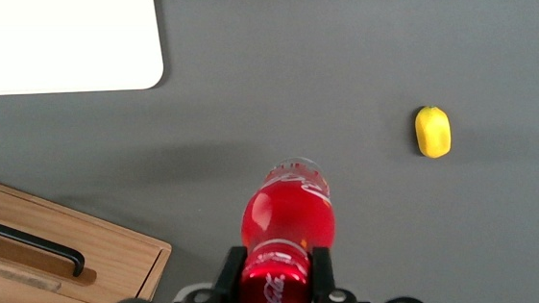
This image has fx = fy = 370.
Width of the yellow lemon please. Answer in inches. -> 1.9 inches
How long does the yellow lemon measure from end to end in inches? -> 3.0 inches
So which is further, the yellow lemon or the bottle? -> the yellow lemon
